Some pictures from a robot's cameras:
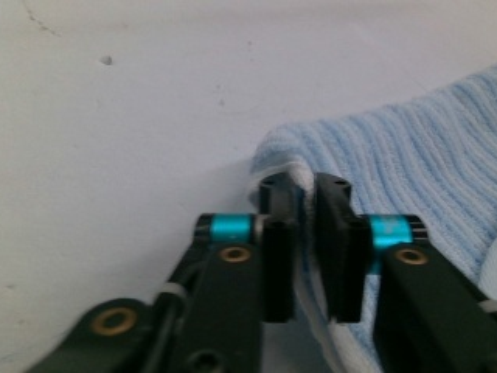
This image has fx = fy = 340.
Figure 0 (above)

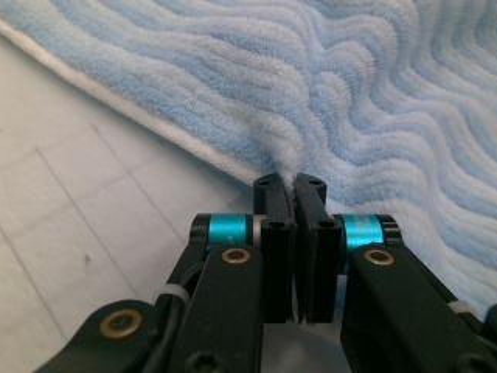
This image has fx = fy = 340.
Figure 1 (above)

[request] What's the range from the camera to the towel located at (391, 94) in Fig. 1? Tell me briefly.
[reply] 0.161 m, roughly.
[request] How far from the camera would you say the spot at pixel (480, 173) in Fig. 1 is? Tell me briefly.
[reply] It's about 0.140 m away.
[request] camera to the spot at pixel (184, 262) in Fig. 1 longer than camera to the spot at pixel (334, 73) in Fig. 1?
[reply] No.
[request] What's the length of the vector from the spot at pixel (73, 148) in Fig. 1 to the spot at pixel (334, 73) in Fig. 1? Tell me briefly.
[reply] Somewhere around 0.108 m.
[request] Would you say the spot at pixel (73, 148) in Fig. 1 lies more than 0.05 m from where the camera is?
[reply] Yes.
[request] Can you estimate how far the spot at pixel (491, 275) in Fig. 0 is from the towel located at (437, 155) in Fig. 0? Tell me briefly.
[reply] Approximately 0.071 m.
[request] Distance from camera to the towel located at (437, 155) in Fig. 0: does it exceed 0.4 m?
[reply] No.
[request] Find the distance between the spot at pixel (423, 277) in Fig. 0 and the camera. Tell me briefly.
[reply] The depth is 0.062 m.
